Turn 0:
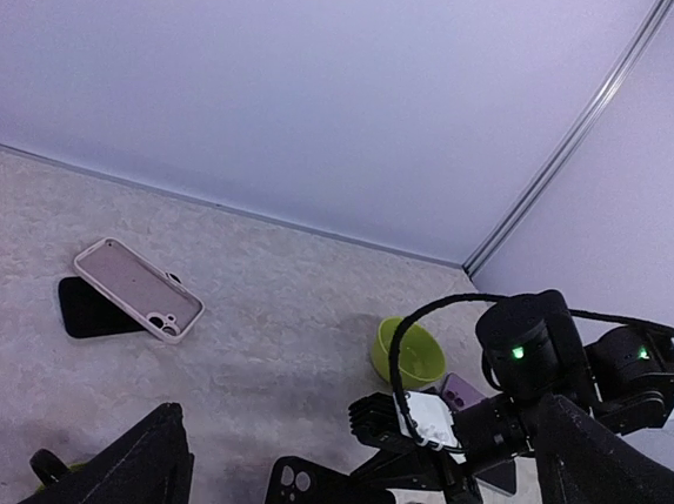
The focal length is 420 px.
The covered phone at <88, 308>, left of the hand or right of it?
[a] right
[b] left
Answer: b
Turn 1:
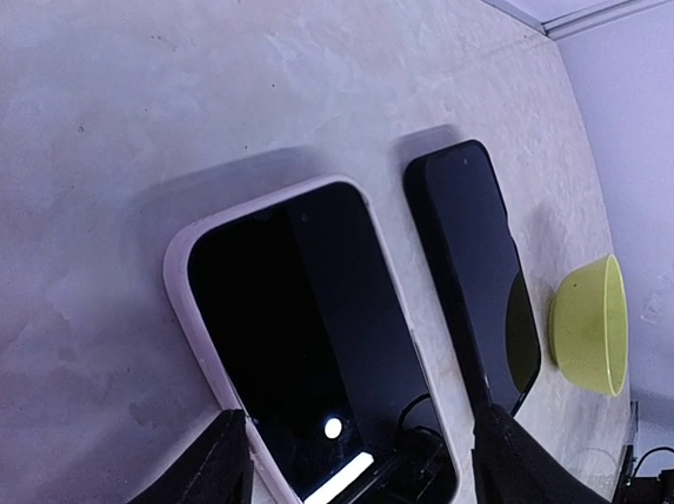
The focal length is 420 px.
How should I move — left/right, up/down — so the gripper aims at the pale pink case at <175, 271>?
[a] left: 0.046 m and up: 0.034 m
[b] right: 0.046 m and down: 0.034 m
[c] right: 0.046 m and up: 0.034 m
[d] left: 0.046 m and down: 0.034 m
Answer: a
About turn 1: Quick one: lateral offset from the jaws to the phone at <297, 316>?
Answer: left: 0.018 m
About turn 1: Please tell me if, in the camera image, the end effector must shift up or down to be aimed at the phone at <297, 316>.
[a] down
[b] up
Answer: b
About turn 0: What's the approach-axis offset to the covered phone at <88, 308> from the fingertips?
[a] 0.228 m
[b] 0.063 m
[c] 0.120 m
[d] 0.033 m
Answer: a
